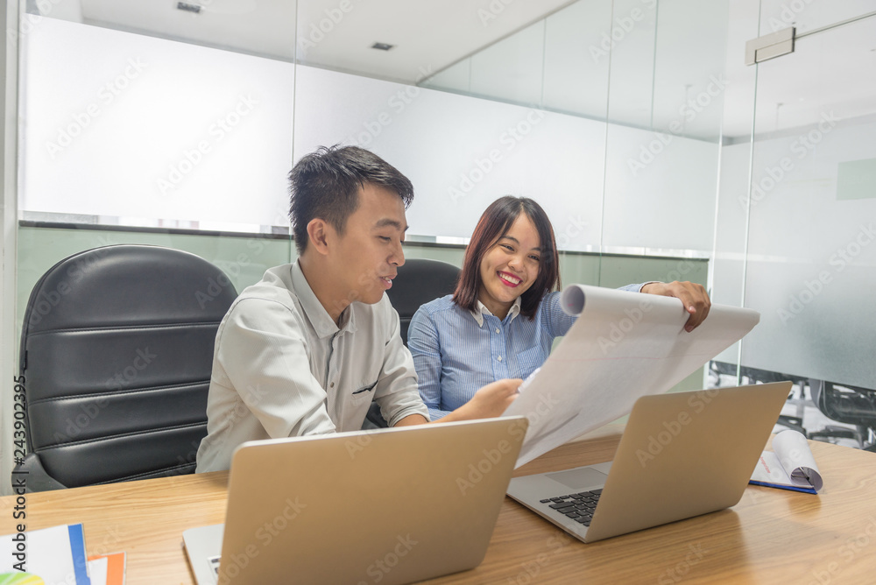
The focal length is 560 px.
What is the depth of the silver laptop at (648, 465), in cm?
71.2
